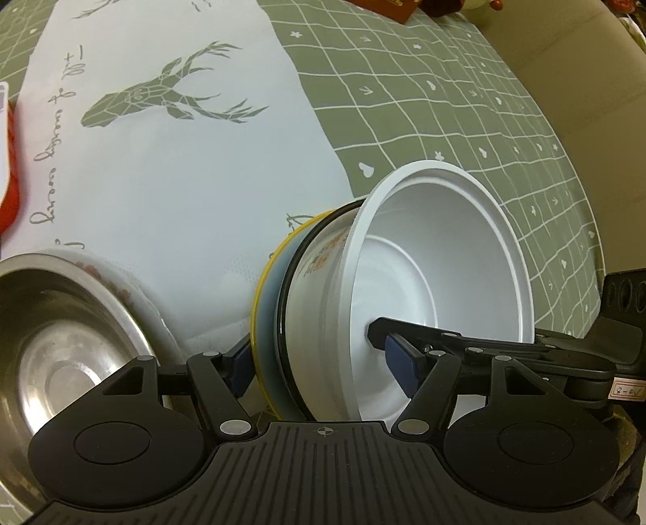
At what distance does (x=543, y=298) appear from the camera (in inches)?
11.37

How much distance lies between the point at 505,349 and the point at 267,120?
0.223 meters

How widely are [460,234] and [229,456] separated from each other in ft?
0.553

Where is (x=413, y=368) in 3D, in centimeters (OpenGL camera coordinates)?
(3.5, -3.9, -11.0)

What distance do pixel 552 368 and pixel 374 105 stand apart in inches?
10.25

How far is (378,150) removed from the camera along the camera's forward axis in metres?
0.245

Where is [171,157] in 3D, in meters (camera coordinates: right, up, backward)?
(-0.107, 0.078, -0.182)

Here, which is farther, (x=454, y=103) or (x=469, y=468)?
(x=454, y=103)

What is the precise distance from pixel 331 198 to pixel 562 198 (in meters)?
0.415

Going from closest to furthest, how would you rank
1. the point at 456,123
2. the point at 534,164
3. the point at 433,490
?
the point at 433,490 < the point at 456,123 < the point at 534,164

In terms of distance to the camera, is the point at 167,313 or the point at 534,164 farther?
the point at 534,164

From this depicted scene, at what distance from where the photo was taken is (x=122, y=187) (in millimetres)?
166

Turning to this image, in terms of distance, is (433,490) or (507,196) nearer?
(433,490)

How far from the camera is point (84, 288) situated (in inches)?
4.23

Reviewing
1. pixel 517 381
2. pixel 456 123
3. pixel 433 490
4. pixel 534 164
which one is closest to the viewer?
pixel 433 490

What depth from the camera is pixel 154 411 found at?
0.060 metres

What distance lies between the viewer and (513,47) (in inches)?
15.80

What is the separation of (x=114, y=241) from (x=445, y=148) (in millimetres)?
304

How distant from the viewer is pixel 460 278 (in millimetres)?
183

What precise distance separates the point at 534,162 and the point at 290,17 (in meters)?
0.391

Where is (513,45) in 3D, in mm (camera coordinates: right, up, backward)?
(388, 460, -399)

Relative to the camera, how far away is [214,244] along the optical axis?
18.2 centimetres

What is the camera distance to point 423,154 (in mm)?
264
